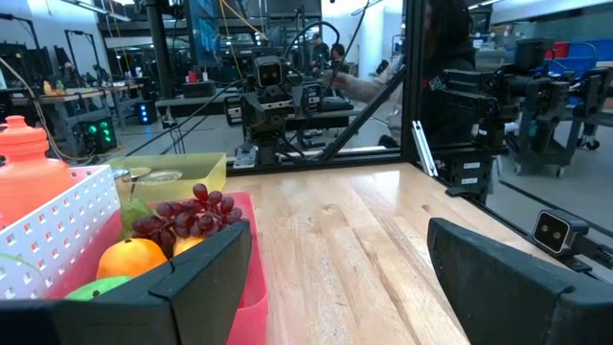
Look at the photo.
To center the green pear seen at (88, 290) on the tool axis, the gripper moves 19.6 centimeters left and 12.3 centimeters down.
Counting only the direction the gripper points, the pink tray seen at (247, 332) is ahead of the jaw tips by 10.9 centimeters.
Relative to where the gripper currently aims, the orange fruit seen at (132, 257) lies 19.1 centimeters left and 13.0 centimeters down.
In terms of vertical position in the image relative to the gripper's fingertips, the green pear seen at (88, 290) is further down.
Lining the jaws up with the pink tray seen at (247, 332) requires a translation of 6.4 centimeters left and 16.4 centimeters down.
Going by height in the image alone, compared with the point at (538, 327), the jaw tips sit higher.
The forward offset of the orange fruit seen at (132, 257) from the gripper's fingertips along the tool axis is 17.1 centimeters.
